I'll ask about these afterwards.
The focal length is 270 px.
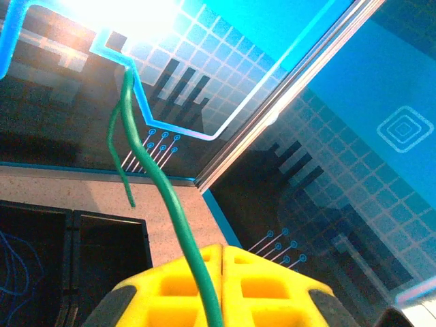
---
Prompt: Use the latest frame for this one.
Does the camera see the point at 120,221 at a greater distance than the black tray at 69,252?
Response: yes

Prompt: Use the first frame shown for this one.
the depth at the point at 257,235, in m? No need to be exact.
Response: approx. 0.72 m

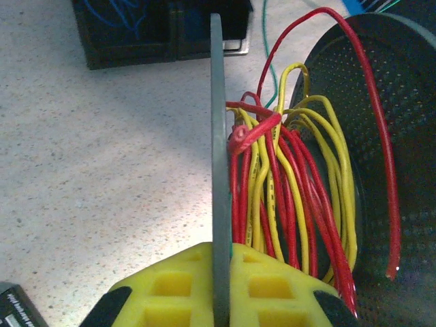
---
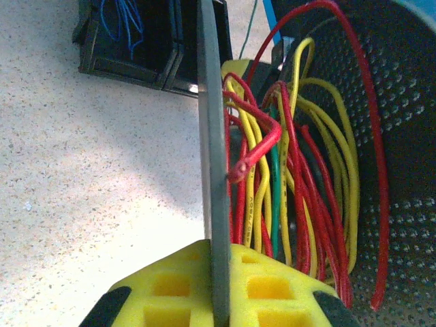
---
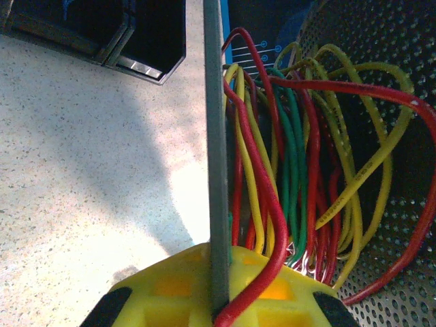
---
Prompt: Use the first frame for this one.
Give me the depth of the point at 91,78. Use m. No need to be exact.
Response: approx. 0.44 m

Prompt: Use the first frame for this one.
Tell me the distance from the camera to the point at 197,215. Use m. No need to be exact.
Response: approx. 0.70 m

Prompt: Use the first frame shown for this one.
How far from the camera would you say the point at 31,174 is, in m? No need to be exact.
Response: approx. 0.48 m

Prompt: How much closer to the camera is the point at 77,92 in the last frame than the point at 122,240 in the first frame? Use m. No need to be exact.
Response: 0.12 m

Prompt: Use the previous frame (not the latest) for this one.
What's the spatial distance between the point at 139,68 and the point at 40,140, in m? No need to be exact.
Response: approx. 0.16 m

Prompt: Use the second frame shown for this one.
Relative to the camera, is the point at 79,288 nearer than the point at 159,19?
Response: yes

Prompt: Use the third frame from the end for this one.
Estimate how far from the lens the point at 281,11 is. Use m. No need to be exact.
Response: approx. 0.51 m

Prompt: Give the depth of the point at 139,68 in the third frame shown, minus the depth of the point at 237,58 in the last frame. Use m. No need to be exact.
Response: -0.39 m

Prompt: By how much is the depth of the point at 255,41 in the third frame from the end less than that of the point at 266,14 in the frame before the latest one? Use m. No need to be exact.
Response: 0.27 m

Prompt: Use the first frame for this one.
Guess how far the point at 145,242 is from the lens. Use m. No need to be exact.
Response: approx. 0.44 m

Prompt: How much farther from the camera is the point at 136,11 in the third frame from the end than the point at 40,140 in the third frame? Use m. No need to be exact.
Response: 0.07 m

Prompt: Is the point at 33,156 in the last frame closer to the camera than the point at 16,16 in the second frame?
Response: yes

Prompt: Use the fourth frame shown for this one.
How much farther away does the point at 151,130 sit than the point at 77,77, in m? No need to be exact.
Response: approx. 0.13 m

